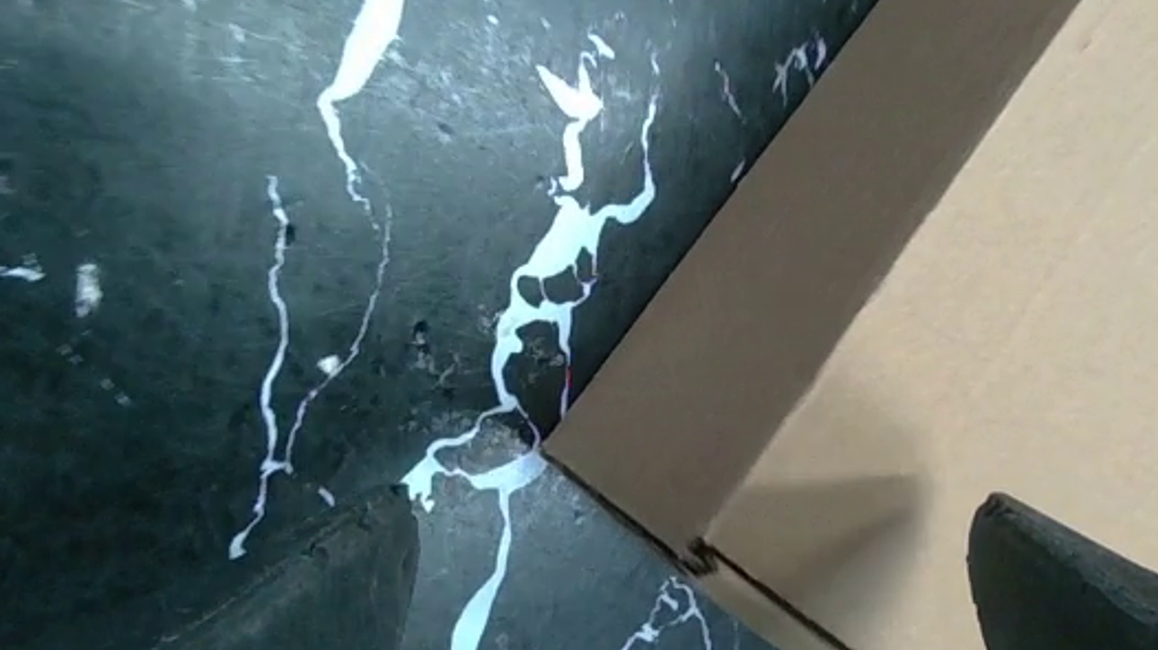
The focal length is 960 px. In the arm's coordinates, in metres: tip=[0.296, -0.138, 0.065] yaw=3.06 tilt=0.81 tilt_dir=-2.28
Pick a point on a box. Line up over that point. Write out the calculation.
Box: pixel (1132, 261)
Spot straight below the gripper: (689, 510)
Gap right in the picture ≈ 0.085 m
Gap up in the picture ≈ 0.036 m
Picture right, in the arm's axes = (cos(yaw), sin(yaw)) = (cos(3.06), sin(3.06)) = (-0.997, 0.082)
Picture up, in the arm's axes = (-sin(yaw), cos(yaw)) = (-0.082, -0.997)
Move = gap right × picture right + gap up × picture up = 0.085 × (-0.997, 0.082) + 0.036 × (-0.082, -0.997) = (-0.088, -0.029) m
Target = tip + move = (0.296, -0.138) + (-0.088, -0.029) = (0.208, -0.167) m
Length of the move = √((-0.088)² + (-0.029)²) = 0.093 m
Lined up before the move (within 0.02 m)? 0.093 ≥ 0.02, so no
